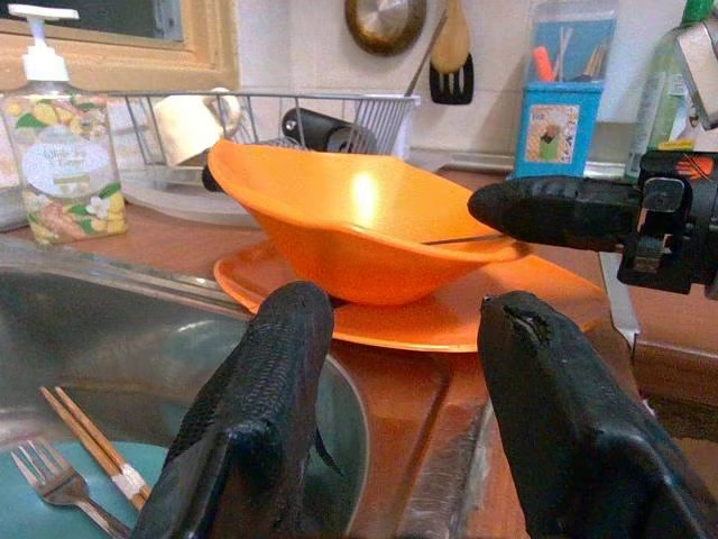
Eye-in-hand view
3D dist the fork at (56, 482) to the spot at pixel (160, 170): 0.352 meters.
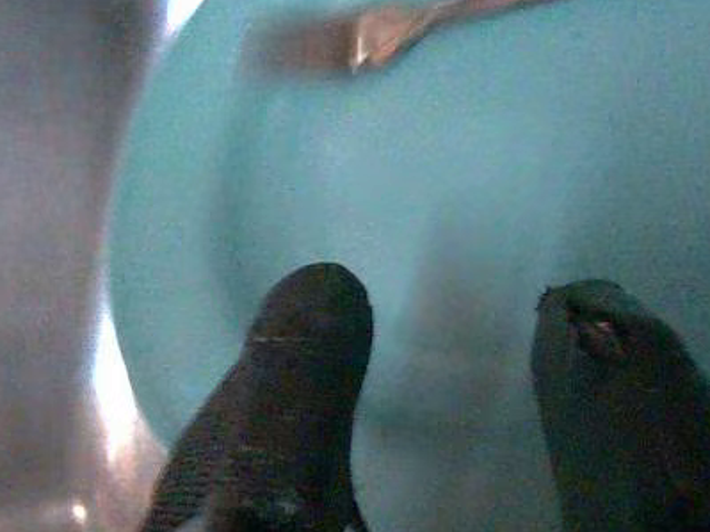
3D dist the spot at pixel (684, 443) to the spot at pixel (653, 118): 0.098 meters.
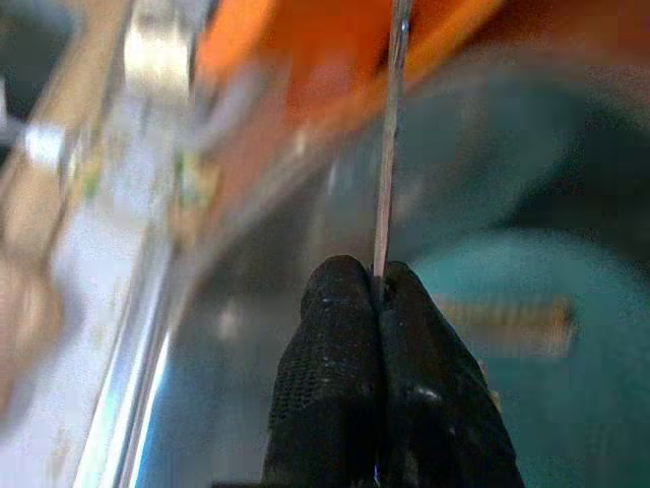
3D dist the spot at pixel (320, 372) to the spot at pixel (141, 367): 0.383 meters.
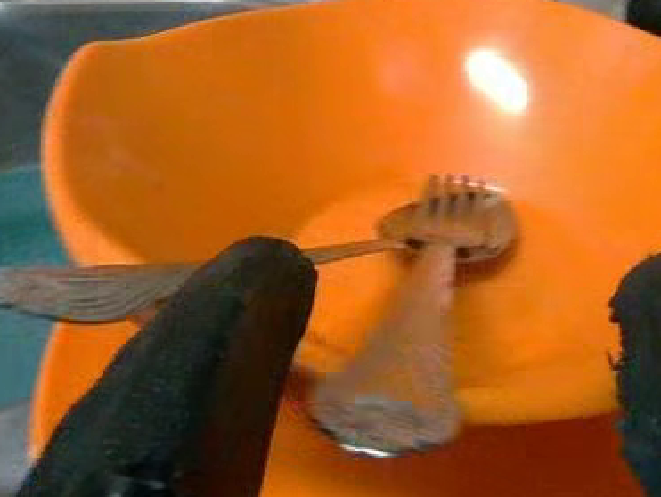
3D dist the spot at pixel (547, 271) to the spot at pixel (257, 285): 0.144 meters.
